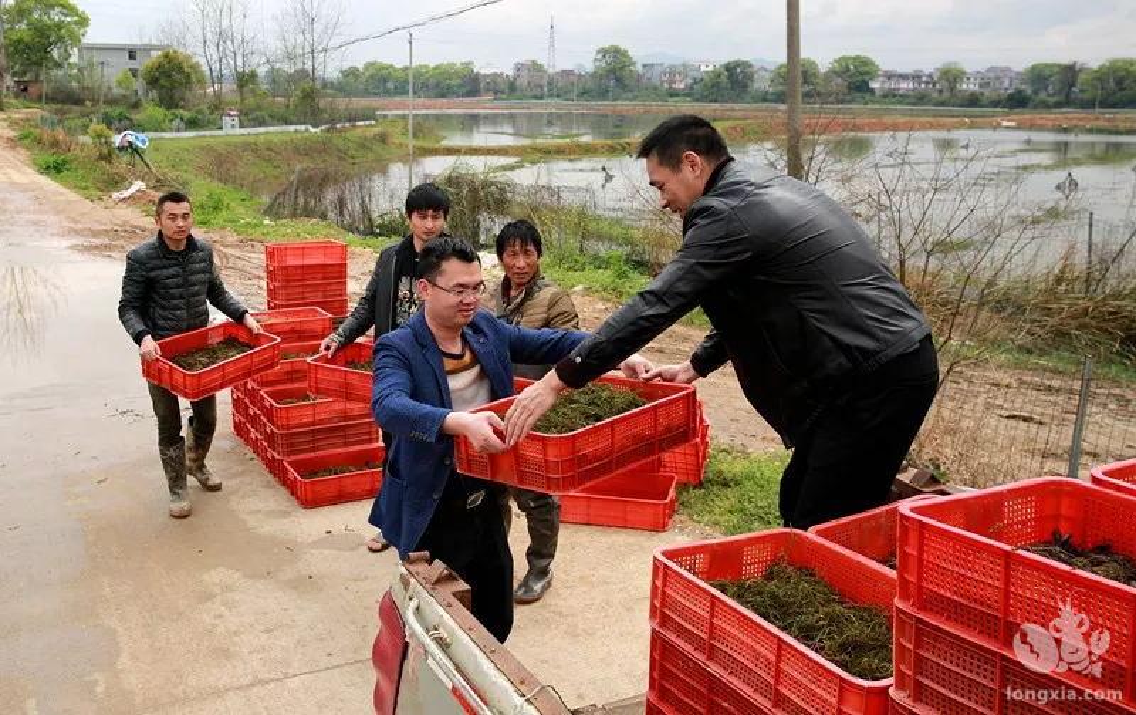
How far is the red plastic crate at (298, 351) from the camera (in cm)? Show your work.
Endpoints: (280, 353), (319, 349)
Actual span ≈ 27.0 cm
Span in the image = √((319 − 280)² + (353 − 349)²) = 39 px
Focal length ≈ 990 px
Distance = focal length × actual span / span in the image = 990 × 27.0 / 39 = 685.4 cm
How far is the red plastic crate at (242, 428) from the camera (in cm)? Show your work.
Endpoints: (236, 409), (250, 447)
Actual span ≈ 28.7 cm
Span in the image = √((250 − 236)² + (447 − 409)²) = 40 px
Distance = focal length × actual span / span in the image = 990 × 28.7 / 40 = 710.3 cm
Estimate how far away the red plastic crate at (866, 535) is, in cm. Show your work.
Endpoints: (814, 535), (940, 495)
Actual span ≈ 36.9 cm
Span in the image = √((940 − 814)² + (535 − 495)²) = 132 px
Distance = focal length × actual span / span in the image = 990 × 36.9 / 132 = 276.8 cm
